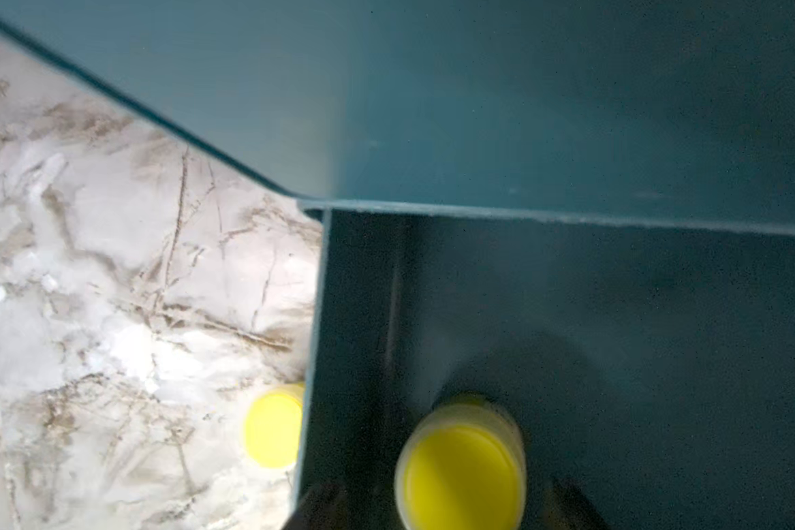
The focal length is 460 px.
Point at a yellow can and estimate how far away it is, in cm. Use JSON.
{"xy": [462, 477], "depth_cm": 11.6}
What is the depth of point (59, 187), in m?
0.276
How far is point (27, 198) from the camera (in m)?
0.277
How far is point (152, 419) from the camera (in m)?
0.244
